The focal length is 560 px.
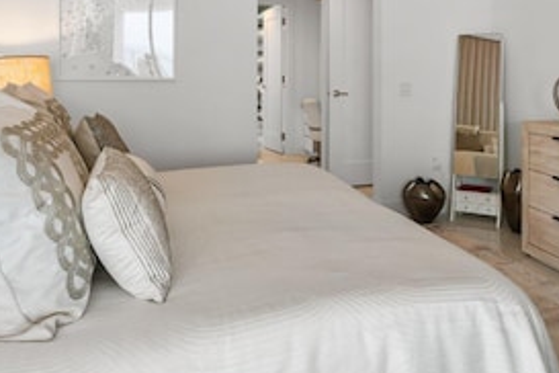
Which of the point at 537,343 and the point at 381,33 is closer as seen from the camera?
the point at 537,343

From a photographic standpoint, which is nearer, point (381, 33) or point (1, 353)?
point (1, 353)

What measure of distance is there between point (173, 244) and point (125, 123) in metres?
2.26

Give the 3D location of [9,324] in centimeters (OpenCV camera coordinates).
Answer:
(-51, 25, 121)

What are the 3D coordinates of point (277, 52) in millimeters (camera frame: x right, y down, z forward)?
(-6, -1976, 7932)

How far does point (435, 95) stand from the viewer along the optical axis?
14.2 ft

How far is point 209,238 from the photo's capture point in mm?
1744

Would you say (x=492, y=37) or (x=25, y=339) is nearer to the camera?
(x=25, y=339)

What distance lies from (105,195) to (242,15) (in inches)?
108

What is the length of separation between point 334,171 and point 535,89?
244cm

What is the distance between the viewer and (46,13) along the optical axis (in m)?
3.54

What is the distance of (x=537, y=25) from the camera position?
3753mm

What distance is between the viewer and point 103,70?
3683 mm

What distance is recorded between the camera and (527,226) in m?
3.37

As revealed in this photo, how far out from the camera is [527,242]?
338cm

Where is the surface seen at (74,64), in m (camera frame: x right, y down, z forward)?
(-1.28, -0.80, 3.64)

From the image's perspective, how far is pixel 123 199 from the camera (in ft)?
4.46

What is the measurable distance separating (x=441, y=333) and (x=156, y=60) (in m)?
2.99

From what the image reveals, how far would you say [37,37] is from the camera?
140 inches

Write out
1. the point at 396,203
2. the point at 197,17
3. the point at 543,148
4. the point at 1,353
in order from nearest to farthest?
the point at 1,353
the point at 543,148
the point at 197,17
the point at 396,203

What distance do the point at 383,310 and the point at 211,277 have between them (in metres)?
0.43

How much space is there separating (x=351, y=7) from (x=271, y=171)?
3.57 meters

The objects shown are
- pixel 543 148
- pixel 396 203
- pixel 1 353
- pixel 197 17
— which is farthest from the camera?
pixel 396 203
